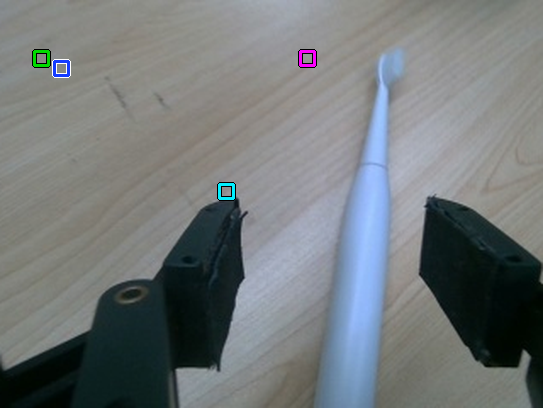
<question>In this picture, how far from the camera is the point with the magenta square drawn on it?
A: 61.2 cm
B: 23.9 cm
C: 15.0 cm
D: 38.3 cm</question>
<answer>B: 23.9 cm</answer>
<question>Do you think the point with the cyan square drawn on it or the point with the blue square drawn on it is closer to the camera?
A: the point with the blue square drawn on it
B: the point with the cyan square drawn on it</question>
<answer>B: the point with the cyan square drawn on it</answer>
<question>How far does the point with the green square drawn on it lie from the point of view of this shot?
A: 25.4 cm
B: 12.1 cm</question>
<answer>A: 25.4 cm</answer>
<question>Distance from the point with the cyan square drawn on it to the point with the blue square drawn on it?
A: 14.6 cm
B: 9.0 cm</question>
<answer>A: 14.6 cm</answer>
